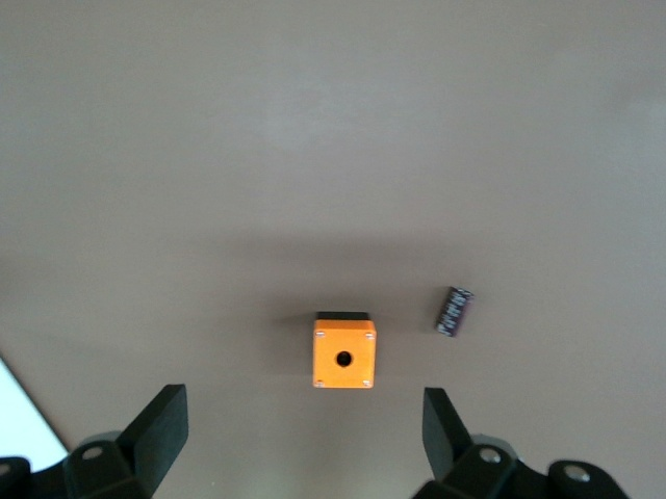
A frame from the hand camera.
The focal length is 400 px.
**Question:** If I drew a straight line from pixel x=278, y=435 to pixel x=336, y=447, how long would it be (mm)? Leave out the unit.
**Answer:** 87

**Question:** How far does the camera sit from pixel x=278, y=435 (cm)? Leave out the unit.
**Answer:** 57.7

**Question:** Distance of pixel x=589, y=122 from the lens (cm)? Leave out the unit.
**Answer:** 49.2

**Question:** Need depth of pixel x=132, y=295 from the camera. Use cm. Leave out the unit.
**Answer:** 52.9

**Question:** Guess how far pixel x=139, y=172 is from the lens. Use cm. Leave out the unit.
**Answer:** 49.6

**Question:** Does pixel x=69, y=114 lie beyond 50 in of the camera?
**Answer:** no

